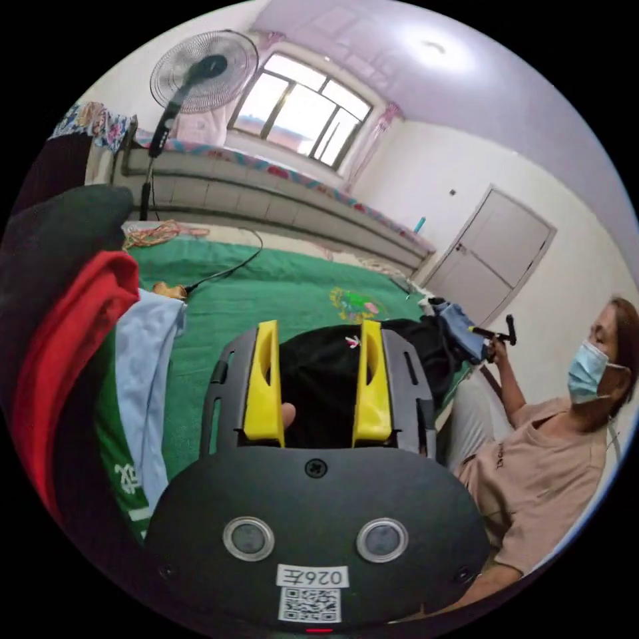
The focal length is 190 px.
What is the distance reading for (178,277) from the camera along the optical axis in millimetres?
417

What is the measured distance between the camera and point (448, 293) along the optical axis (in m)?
2.621

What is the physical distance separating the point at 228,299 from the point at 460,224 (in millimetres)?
3460

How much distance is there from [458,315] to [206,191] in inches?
75.85

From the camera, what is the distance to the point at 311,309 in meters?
0.577

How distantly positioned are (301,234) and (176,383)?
63.27 inches

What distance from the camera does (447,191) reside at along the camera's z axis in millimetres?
2282

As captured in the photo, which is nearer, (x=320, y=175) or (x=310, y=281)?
(x=310, y=281)

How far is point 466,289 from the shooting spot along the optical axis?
7.825 ft

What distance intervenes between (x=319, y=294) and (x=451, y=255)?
117.53 inches

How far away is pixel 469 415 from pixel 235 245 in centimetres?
110.1

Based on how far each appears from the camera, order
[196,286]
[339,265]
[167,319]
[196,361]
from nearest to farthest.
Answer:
1. [167,319]
2. [196,361]
3. [196,286]
4. [339,265]

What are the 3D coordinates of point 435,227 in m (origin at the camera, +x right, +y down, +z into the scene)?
(1.948, -1.700, 2.604)

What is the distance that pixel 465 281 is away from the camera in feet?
7.841

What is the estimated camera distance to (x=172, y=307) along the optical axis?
6.54 inches

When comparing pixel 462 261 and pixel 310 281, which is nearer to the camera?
pixel 310 281

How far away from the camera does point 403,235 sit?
217.6 centimetres

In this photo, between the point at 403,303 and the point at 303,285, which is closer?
the point at 303,285

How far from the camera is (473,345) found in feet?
3.021

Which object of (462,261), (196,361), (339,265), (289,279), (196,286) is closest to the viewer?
(196,361)

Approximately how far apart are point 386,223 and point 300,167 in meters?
2.395

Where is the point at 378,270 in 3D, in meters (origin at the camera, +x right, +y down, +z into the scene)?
(0.407, -0.405, 1.287)

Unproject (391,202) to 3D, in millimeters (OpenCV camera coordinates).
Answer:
(1393, -2492, 3120)
